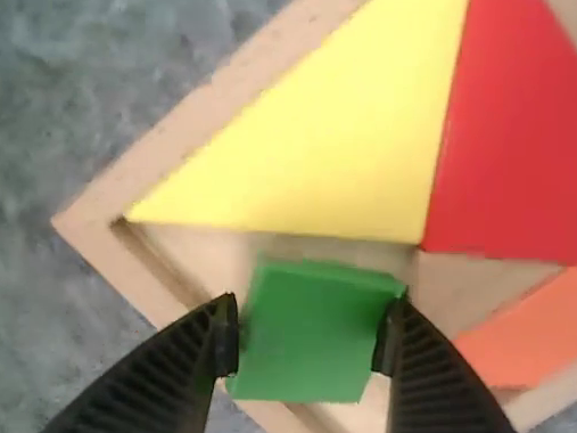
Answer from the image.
**Can you measure the yellow triangle at (347, 149) to the square wooden tray at (231, 94) in millimetres? Tell me briefly.**
Around 29 millimeters.

**What's the depth of the red triangle at (517, 149) in this frame in millimetres? Tell me briefly.**
Somewhere near 118 millimeters.

**For this image, determine the depth of the green square at (306, 338). (in millimetres) Tell me briefly.**
Around 129 millimeters.

**Looking at this photo, what's the depth of the square wooden tray at (231, 94) in millimetres? Answer in a sentence.**
It's about 115 millimeters away.

**camera to the spot at pixel (273, 95) distance pls
(in millimetres) Answer in a sentence.**
It's 116 millimeters away.

**Checking: how far is the red triangle at (517, 149) from the green square at (306, 338) in millimetres? Tell me briefly.**
Roughly 65 millimeters.

